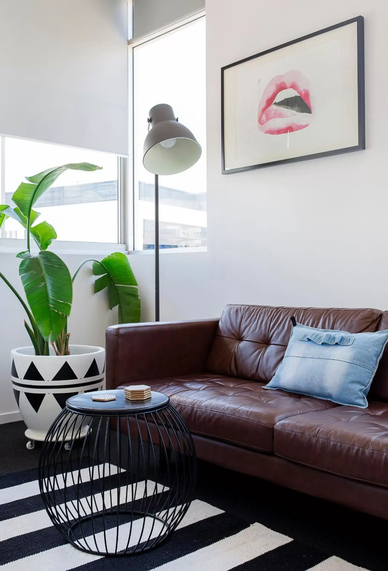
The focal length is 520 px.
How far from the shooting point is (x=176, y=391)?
7.53 ft

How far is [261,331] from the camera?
268cm

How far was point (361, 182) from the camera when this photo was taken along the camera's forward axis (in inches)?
105

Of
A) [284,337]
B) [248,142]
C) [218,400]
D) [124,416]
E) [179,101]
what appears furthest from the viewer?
[179,101]

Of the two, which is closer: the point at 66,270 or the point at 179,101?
the point at 66,270

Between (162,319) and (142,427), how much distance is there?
1.46 m

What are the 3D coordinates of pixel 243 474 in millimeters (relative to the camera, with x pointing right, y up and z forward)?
(225, -851, 2355)

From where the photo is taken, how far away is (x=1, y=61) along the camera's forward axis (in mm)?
3285

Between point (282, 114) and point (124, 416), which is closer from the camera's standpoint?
point (124, 416)

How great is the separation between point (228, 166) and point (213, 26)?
957 mm

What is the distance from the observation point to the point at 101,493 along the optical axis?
6.26 feet

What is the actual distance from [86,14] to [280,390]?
121 inches

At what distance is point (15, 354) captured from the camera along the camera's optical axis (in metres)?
2.82

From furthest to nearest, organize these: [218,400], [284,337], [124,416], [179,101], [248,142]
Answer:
[179,101], [248,142], [284,337], [218,400], [124,416]

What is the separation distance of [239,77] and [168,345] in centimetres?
172

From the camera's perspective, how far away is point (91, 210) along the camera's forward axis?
12.9 feet

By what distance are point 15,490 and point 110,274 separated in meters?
1.73

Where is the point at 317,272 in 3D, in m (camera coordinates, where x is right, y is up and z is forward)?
(0.67, 0.07, 2.86)

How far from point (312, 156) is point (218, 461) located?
169cm

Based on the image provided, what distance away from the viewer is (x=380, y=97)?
102 inches

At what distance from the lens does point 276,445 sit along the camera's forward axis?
179 cm

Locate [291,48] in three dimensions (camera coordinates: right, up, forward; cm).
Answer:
(55, 133, 293)
